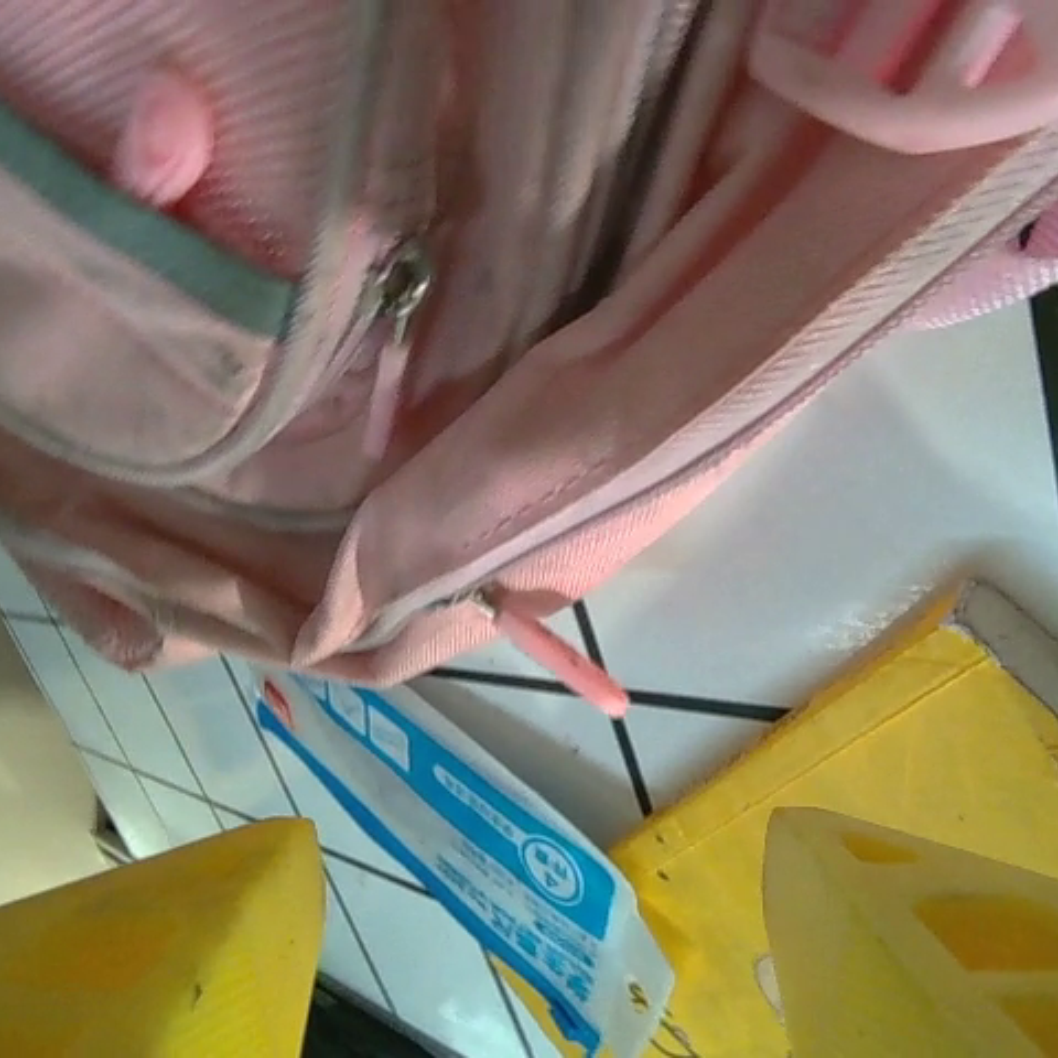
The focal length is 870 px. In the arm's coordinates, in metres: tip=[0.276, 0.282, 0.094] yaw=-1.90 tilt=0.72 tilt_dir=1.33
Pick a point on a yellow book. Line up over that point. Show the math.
Yellow book: pixel (973, 739)
Where the gripper would land: (852, 555)
Error right in the picture ≈ 0.026 m
Error up in the picture ≈ -0.018 m
Picture right, in the arm's axes = (cos(yaw), sin(yaw)) = (cos(-1.90), sin(-1.90)) = (-0.323, -0.946)
Picture up, in the arm's axes = (-sin(yaw), cos(yaw)) = (0.946, -0.323)
Move = error right × picture right + error up × picture up = 0.026 × (-0.323, -0.946) + (-0.018) × (0.946, -0.323) = (-0.025, -0.019) m
Target = tip + move = (0.276, 0.282) + (-0.025, -0.019) = (0.251, 0.263) m
Distance to move = √((-0.025)² + (-0.019)²) = 0.031 m
Already lined up (within 0.02 m)? 0.031 ≥ 0.02, so no
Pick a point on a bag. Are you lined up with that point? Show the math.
Bag: pixel (322, 329)
Where the gripper would land: (852, 555)
Error right in the picture ≈ -0.058 m
Error up in the picture ≈ 0.041 m
Picture right, in the arm's axes = (cos(yaw), sin(yaw)) = (cos(-1.90), sin(-1.90)) = (-0.323, -0.946)
Picture up, in the arm's axes = (-sin(yaw), cos(yaw)) = (0.946, -0.323)
Move = error right × picture right + error up × picture up = -0.058 × (-0.323, -0.946) + 0.041 × (0.946, -0.323) = (0.058, 0.042) m
Target = tip + move = (0.276, 0.282) + (0.058, 0.042) = (0.334, 0.324) m
Distance to move = √(0.058² + 0.042²) = 0.072 m
Lined up (within 0.02 m)? 0.072 ≥ 0.02, so no
